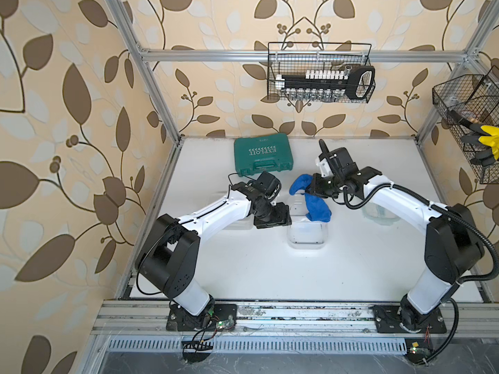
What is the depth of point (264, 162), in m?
1.093
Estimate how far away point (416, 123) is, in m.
1.201
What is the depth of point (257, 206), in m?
0.651
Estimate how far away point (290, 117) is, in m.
1.180
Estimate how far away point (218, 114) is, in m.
1.161
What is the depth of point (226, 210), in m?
0.556
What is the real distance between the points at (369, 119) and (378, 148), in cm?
14.2
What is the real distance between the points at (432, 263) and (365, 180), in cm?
21.8
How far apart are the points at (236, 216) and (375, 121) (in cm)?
86.5
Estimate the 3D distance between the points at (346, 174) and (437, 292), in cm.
33.2
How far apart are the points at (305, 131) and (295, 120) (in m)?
0.093
